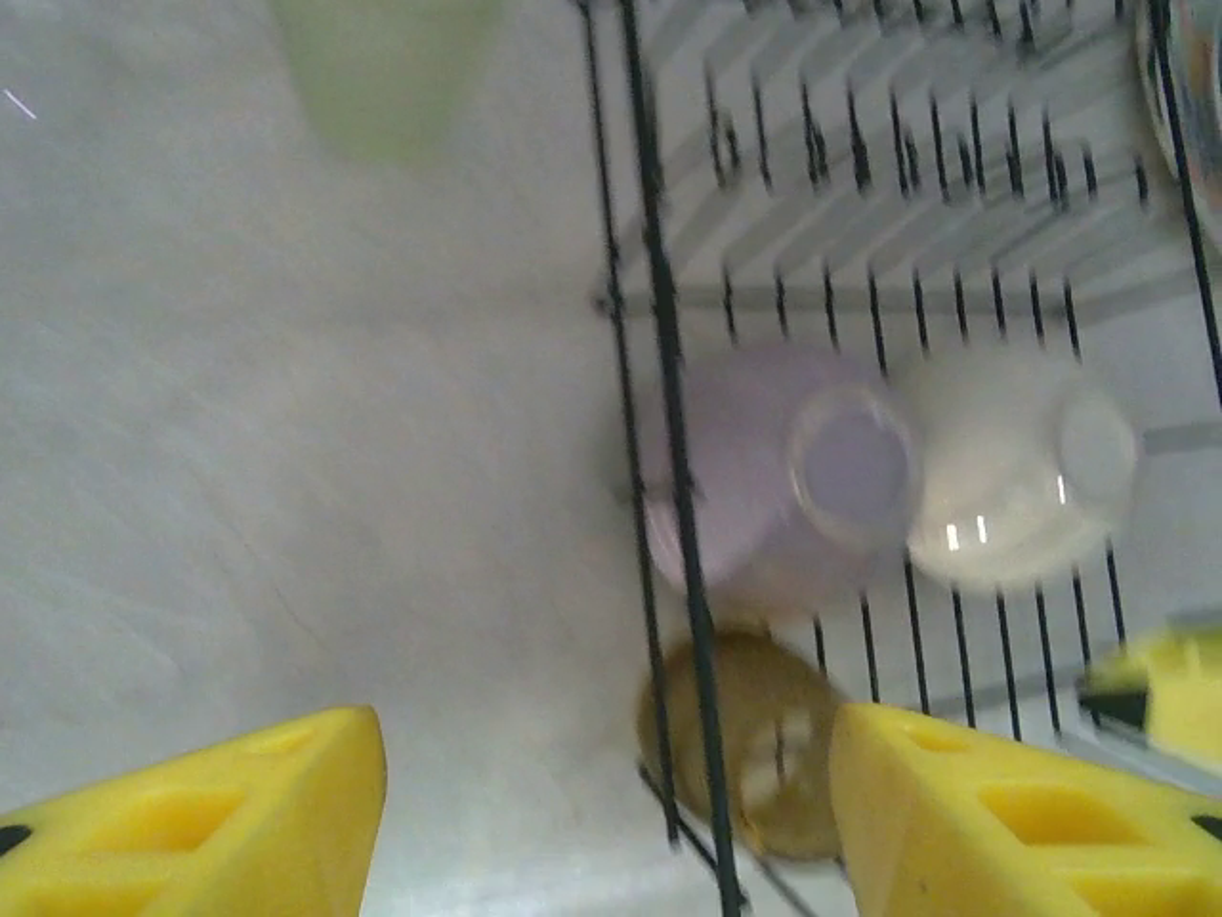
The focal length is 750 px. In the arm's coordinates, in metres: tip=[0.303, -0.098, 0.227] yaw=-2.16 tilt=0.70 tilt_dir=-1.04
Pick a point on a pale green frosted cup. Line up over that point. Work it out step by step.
Pale green frosted cup: pixel (384, 67)
Going straight down, the gripper lands at: (414, 640)
Error right in the image ~ -0.022 m
Error up in the image ~ 0.229 m
Image right, in the arm's axes = (cos(yaw), sin(yaw)) = (cos(-2.16), sin(-2.16)) = (-0.556, -0.831)
Image up, in the arm's axes = (-sin(yaw), cos(yaw)) = (0.831, -0.556)
Move = error right * image right + error up * image up = -0.022 * (-0.556, -0.831) + 0.229 * (0.831, -0.556) = (0.203, -0.109) m
Target = tip + move = (0.303, -0.098) + (0.203, -0.109) = (0.506, -0.207) m
Length of the move = sqrt(0.203**2 + (-0.109)**2) = 0.230 m
Lined up before the move (within 0.02 m)? 0.230 >= 0.02, so no
